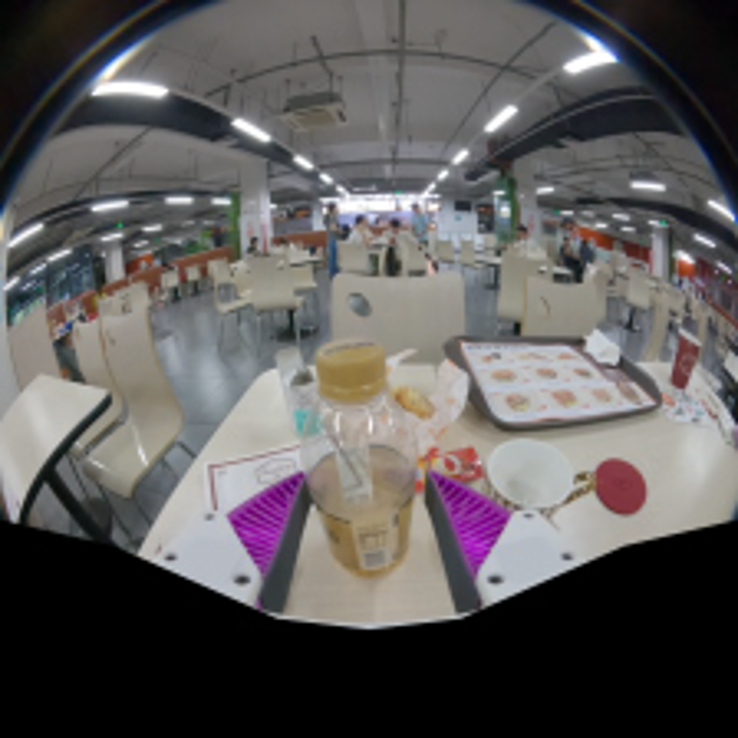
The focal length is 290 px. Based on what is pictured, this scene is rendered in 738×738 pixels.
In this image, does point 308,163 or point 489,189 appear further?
point 489,189

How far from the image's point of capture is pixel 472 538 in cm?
8.3

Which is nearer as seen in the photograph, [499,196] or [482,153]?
[482,153]

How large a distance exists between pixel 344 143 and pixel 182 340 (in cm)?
511.2

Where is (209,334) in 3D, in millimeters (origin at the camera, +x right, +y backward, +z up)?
(-1957, -3083, 400)

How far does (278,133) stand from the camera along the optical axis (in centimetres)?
353.0

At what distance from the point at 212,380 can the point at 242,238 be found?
519.4cm

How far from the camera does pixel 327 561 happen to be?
0.19 meters

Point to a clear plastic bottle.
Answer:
(364, 495)

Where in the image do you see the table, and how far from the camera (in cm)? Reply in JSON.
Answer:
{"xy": [255, 429], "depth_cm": 35.8}

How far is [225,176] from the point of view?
5188 mm

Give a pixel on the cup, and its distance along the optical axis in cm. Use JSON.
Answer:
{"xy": [532, 476], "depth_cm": 19.7}

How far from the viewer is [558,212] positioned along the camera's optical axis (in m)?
5.57

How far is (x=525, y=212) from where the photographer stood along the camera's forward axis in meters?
5.28

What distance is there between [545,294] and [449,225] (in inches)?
286.98

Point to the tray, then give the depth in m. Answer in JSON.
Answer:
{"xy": [548, 387], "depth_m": 0.395}

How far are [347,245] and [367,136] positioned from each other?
335.6cm

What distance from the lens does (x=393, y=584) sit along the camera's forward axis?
172 millimetres

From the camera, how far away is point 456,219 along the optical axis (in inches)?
264.18

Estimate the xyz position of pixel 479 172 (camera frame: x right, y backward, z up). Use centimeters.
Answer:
(274.4, -564.1, 491.7)

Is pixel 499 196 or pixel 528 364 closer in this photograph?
pixel 528 364
